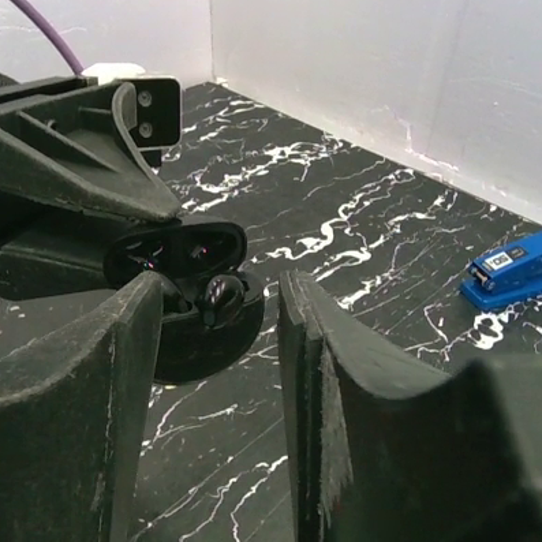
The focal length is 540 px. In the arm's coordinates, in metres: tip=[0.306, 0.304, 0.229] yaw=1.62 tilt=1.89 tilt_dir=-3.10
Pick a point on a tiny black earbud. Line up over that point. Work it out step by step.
Tiny black earbud: pixel (221, 302)
Going straight down, the gripper lands at: (219, 332)
Error right in the image ≈ 0.000 m
Error up in the image ≈ 0.007 m
Image right, in the arm's axes = (cos(yaw), sin(yaw)) = (cos(1.62), sin(1.62)) = (-0.049, 0.999)
Image up, in the arm's axes = (-sin(yaw), cos(yaw)) = (-0.999, -0.049)
Move = error right × image right + error up × image up = 0.000 × (-0.049, 0.999) + 0.007 × (-0.999, -0.049) = (-0.007, 0.000) m
Target = tip + move = (0.306, 0.304) + (-0.007, 0.000) = (0.299, 0.304) m
Length of the move = √((-0.007)² + 0.000²) = 0.007 m
Lined up already (within 0.02 m)? 0.007 < 0.02, so yes
